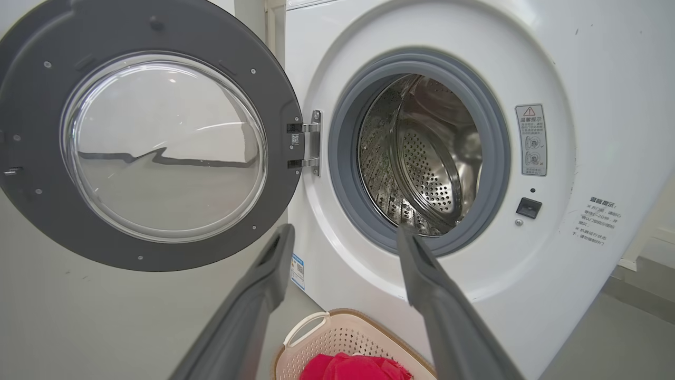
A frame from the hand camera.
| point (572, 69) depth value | 25.0 centimeters |
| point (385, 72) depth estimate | 42.3 centimeters |
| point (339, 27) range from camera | 45.0 centimeters |
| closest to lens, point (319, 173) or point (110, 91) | Point (110, 91) |
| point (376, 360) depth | 53.9 centimeters |
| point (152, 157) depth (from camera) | 40.8 centimeters |
